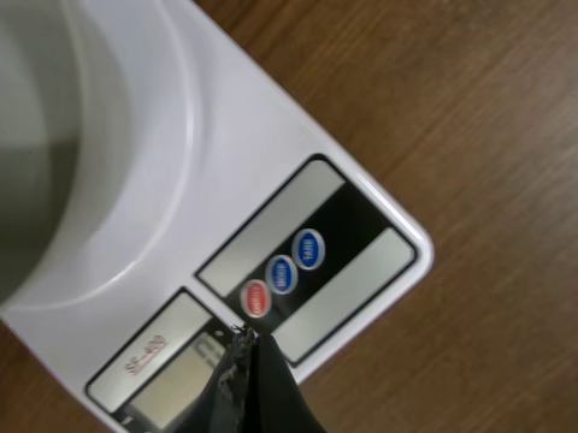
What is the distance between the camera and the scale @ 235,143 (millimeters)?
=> 143 millimeters
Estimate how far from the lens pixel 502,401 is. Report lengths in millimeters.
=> 166 millimeters
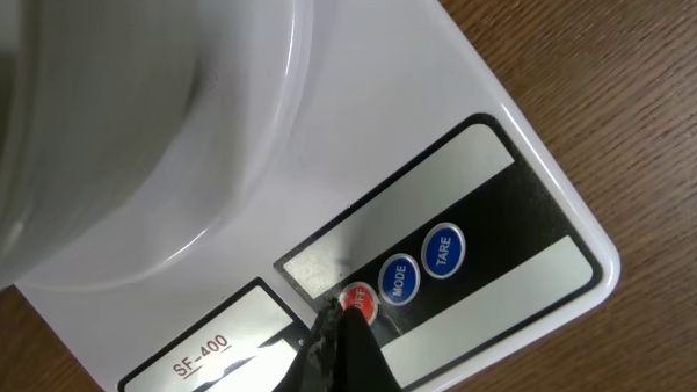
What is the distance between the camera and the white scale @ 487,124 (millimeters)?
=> 88 millimeters
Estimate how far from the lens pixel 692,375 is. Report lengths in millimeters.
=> 111 millimeters
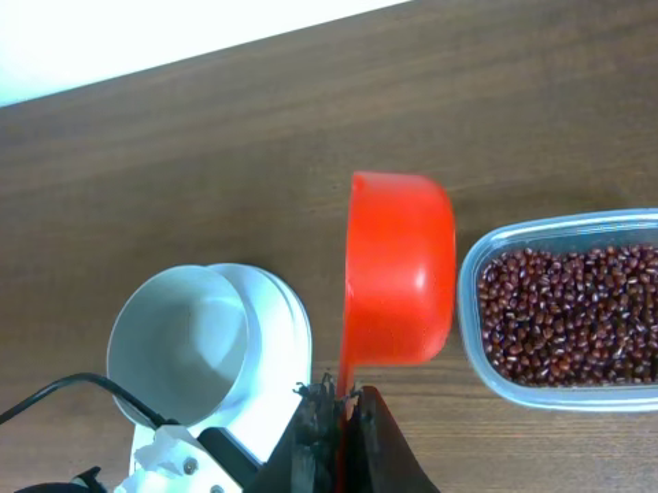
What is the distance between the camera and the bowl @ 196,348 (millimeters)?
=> 372 millimeters
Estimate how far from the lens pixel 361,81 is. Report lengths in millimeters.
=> 473 millimeters
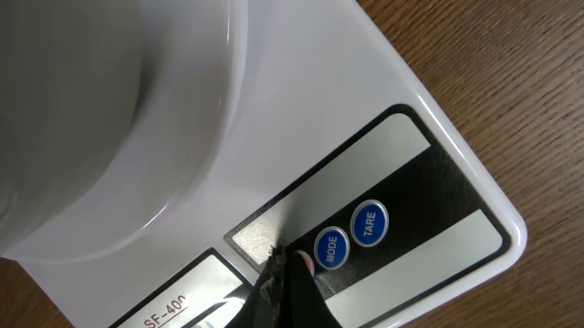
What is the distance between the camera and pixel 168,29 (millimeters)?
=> 73 millimeters
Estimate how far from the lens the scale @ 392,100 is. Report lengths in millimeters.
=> 77 millimeters
